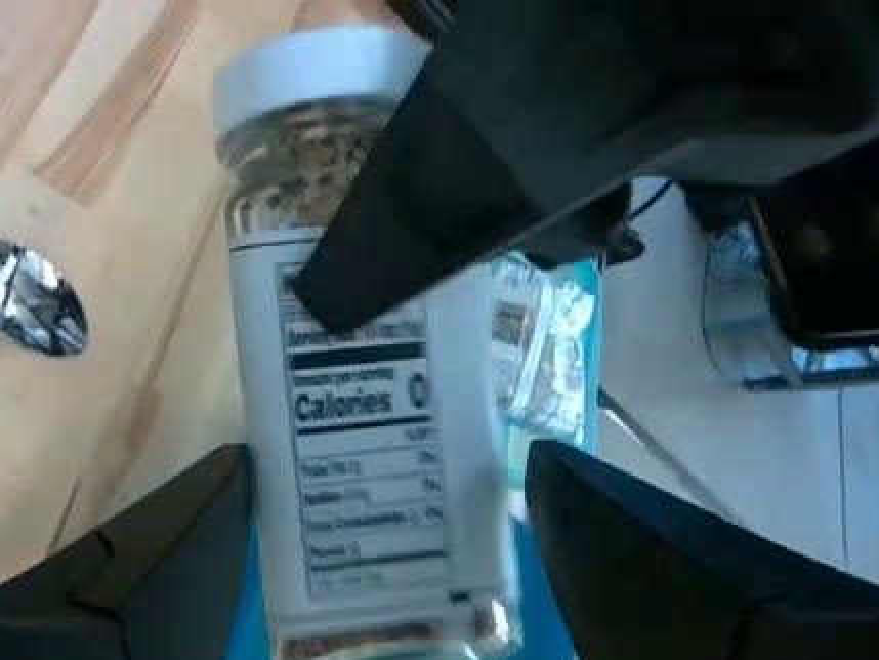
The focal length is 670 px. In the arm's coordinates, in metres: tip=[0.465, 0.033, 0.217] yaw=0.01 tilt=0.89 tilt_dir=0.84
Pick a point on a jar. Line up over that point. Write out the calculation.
Jar: at (355, 462)
Where the gripper would land: (405, 479)
Gap right in the picture ≈ -0.008 m
Gap up in the picture ≈ 0.003 m
Picture right, in the arm's axes = (cos(yaw), sin(yaw)) = (cos(0.01), sin(0.01)) = (1.000, 0.010)
Picture up, in the arm's axes = (-sin(yaw), cos(yaw)) = (-0.010, 1.000)
Move = gap right × picture right + gap up × picture up = -0.008 × (1.000, 0.010) + 0.003 × (-0.010, 1.000) = (-0.008, 0.003) m
New position = tip + move = (0.465, 0.033) + (-0.008, 0.003) = (0.457, 0.036) m
Distance to move = √((-0.008)² + 0.003²) = 0.009 m
Lined up to begin with (within 0.02 m)? 0.009 < 0.02, so yes
